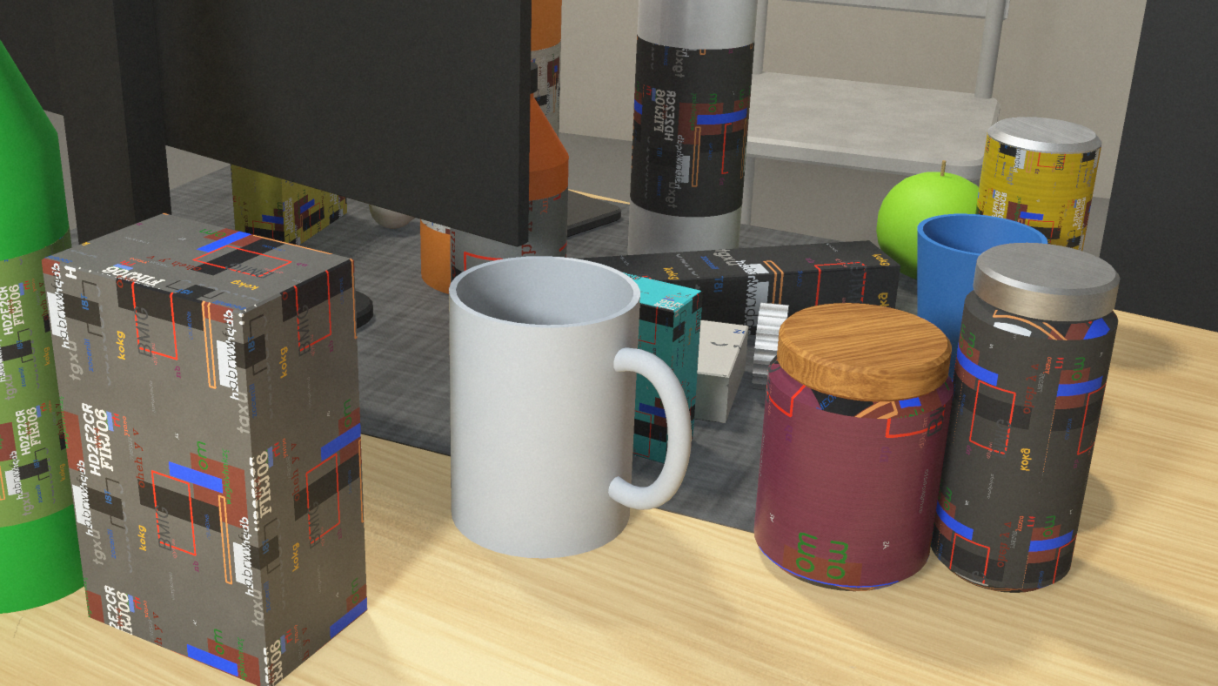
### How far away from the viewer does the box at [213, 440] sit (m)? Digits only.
0.511

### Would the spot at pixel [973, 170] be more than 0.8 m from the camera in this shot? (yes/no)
yes

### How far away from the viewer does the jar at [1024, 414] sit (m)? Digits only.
0.586

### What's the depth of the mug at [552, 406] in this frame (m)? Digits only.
0.606

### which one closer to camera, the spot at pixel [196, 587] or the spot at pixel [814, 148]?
spot at pixel [196, 587]

